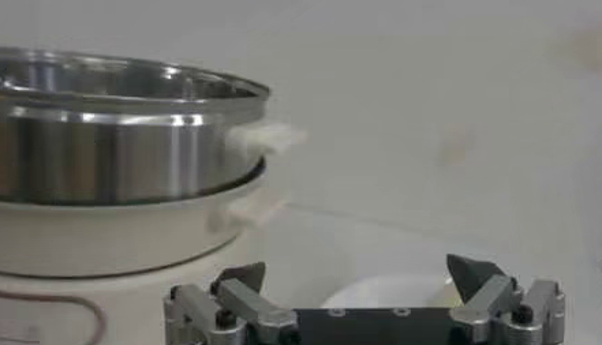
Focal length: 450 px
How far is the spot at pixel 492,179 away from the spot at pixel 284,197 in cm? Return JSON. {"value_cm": 31.8}
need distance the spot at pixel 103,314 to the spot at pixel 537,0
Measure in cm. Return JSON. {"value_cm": 61.7}
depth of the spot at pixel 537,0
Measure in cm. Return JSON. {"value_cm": 57.7}
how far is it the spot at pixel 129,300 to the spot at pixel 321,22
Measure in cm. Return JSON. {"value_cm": 49.4}
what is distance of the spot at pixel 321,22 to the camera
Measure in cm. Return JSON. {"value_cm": 66.7}
